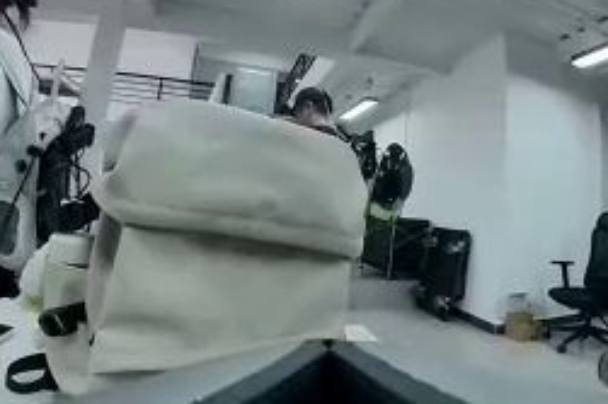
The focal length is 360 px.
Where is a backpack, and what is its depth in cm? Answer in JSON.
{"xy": [221, 245], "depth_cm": 32.9}
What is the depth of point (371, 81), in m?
5.04
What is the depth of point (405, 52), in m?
4.00
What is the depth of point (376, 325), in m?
3.14
